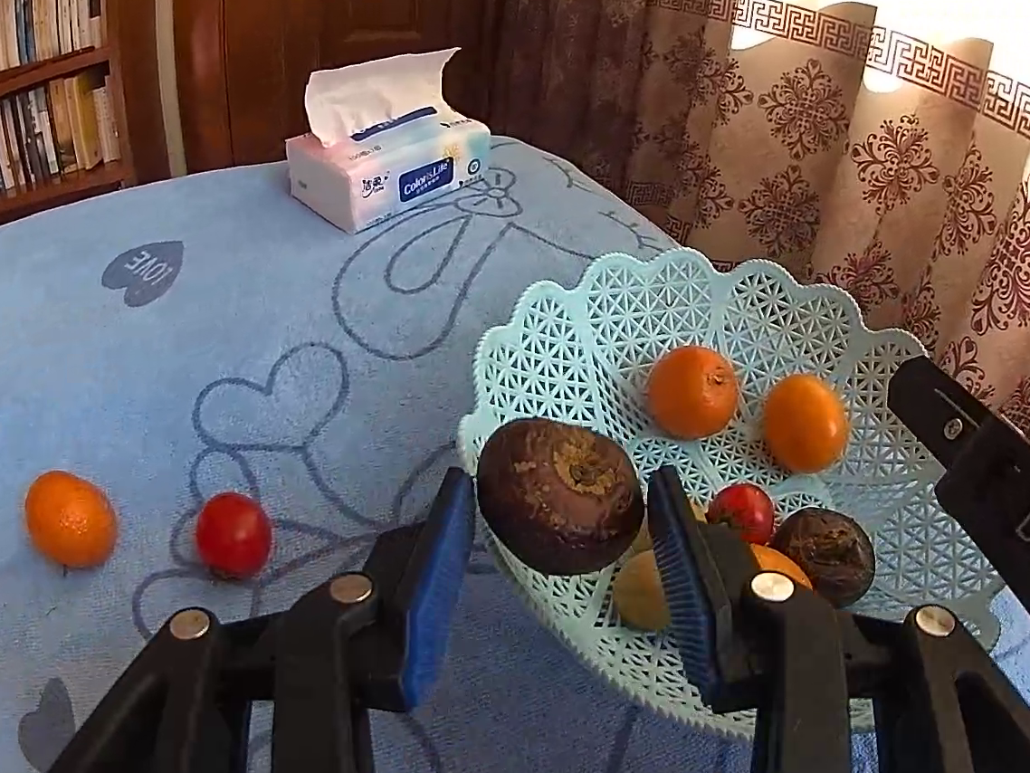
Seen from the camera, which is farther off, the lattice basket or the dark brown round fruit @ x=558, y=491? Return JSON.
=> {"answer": "lattice basket"}
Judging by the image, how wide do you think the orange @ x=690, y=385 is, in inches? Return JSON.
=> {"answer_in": 1.5}
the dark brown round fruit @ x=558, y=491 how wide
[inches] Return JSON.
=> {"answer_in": 1.4}
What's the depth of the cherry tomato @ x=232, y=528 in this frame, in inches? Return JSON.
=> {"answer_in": 6.0}
